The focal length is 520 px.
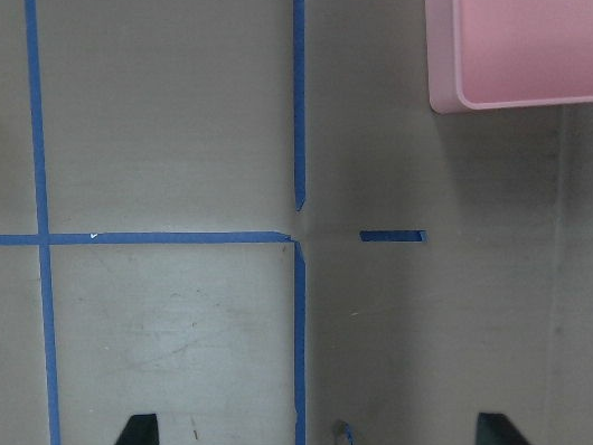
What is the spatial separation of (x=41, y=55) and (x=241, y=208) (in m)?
0.227

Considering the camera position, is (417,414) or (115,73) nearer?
(115,73)

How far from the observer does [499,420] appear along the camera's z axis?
140 millimetres

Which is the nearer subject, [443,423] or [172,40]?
[172,40]

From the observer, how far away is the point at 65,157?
1.558 feet

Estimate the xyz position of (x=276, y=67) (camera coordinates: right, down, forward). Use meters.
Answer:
(-0.018, -0.140, 0.471)

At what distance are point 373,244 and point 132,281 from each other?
0.230 metres

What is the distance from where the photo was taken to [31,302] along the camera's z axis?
0.486 metres

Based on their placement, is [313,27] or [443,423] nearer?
[313,27]

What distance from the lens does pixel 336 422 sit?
502mm

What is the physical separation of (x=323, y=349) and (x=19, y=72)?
15.00 inches

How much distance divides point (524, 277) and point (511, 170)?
101 mm

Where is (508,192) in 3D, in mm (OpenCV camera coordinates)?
(195, -27, 485)

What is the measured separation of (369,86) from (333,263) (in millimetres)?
165

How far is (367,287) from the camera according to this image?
49.1 cm

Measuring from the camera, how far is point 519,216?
0.487 m

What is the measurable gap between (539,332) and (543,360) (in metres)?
0.028

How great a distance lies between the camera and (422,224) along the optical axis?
48.6cm

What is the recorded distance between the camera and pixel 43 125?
472 mm

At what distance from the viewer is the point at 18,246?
0.481 m

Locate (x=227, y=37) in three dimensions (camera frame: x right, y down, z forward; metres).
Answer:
(-0.062, -0.166, 0.468)
